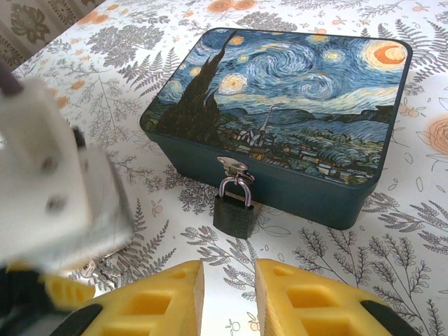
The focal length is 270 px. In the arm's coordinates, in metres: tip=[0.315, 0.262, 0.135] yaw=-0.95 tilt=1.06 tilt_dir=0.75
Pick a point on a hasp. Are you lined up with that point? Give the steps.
Hasp: at (234, 168)
Where the gripper would land if lowered vertically: (268, 314)
Gap right in the image: about -0.008 m
Gap up in the image: about 0.085 m
Image right, in the arm's axes = (cos(yaw), sin(yaw)) = (cos(-0.95), sin(-0.95)) = (0.582, -0.813)
Image up, in the arm's axes = (-sin(yaw), cos(yaw)) = (0.813, 0.582)
Move = gap right * image right + gap up * image up = -0.008 * (0.582, -0.813) + 0.085 * (0.813, 0.582) = (0.064, 0.056) m
New position = tip + move = (0.315, 0.262) + (0.064, 0.056) = (0.379, 0.318) m
Length of the move = sqrt(0.064^2 + 0.056^2) = 0.085 m
Lined up (within 0.02 m)? 0.085 >= 0.02, so no
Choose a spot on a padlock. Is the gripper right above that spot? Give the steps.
Padlock: at (234, 213)
Where the gripper would land if lowered vertically: (268, 314)
Gap right in the image: about -0.017 m
Gap up in the image: about 0.066 m
Image right, in the arm's axes = (cos(yaw), sin(yaw)) = (cos(-0.95), sin(-0.95)) = (0.582, -0.813)
Image up, in the arm's axes = (-sin(yaw), cos(yaw)) = (0.813, 0.582)
Move = gap right * image right + gap up * image up = -0.017 * (0.582, -0.813) + 0.066 * (0.813, 0.582) = (0.044, 0.052) m
New position = tip + move = (0.315, 0.262) + (0.044, 0.052) = (0.359, 0.314) m
Length of the move = sqrt(0.044^2 + 0.052^2) = 0.068 m
Lined up (within 0.02 m)? 0.068 >= 0.02, so no
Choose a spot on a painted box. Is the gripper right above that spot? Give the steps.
Painted box: at (294, 105)
Where the gripper would land if lowered vertically: (268, 314)
Gap right in the image: about 0.038 m
Gap up in the image: about 0.115 m
Image right, in the arm's axes = (cos(yaw), sin(yaw)) = (cos(-0.95), sin(-0.95)) = (0.582, -0.813)
Image up, in the arm's axes = (-sin(yaw), cos(yaw)) = (0.813, 0.582)
Move = gap right * image right + gap up * image up = 0.038 * (0.582, -0.813) + 0.115 * (0.813, 0.582) = (0.116, 0.036) m
New position = tip + move = (0.315, 0.262) + (0.116, 0.036) = (0.431, 0.298) m
Length of the move = sqrt(0.116^2 + 0.036^2) = 0.121 m
Lined up (within 0.02 m)? 0.121 >= 0.02, so no
